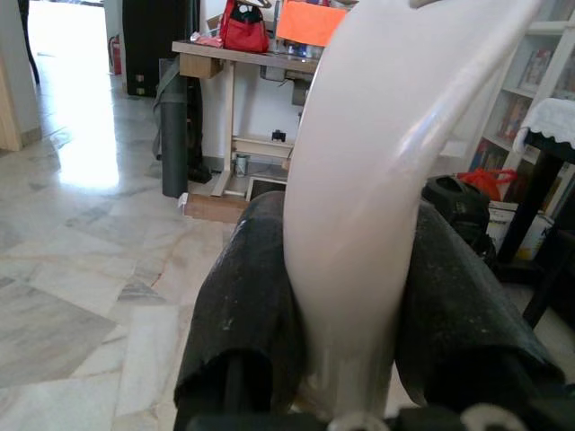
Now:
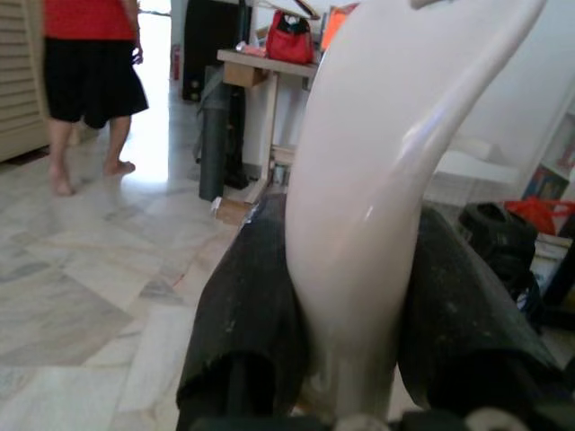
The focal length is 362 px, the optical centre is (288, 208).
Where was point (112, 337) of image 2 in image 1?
[97, 344]
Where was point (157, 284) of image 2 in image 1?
[135, 286]
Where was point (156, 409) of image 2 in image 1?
[156, 409]
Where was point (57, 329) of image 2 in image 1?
[35, 344]
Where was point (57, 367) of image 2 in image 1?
[42, 383]
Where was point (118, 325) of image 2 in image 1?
[101, 332]
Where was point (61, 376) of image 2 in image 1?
[49, 391]
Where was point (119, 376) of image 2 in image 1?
[111, 382]
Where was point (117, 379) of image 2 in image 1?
[110, 385]
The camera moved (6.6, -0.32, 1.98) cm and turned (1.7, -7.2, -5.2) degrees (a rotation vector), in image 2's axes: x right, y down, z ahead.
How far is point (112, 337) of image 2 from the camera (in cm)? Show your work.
In image 1: (97, 344)
Lens distortion: small
With the camera's turn undone = (97, 344) rotated by (-1.7, 7.2, 5.2) degrees = (139, 333)
Shift in x = 139 - 112 = 27 px
Pixels from centre = 139 - 288 = -149 px
Depth = (focal length * move right - pixels from centre * move ahead) / shift = (362 * 6.6 - (-149) * 1.98) / 27 = (2389.2 - (-295.02)) / 27 = 2684.22 / 27 = 99.4 cm
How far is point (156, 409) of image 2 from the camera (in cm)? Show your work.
In image 1: (156, 409)
Lens distortion: small
With the camera's turn undone = (156, 409) rotated by (-1.7, 7.2, 5.2) degrees = (186, 404)
Shift in x = 186 - 156 = 30 px
Pixels from centre = 186 - 288 = -102 px
Depth = (focal length * move right - pixels from centre * move ahead) / shift = (362 * 6.6 - (-102) * 1.98) / 30 = (2389.2 - (-201.96)) / 30 = 2591.16 / 30 = 86.4 cm
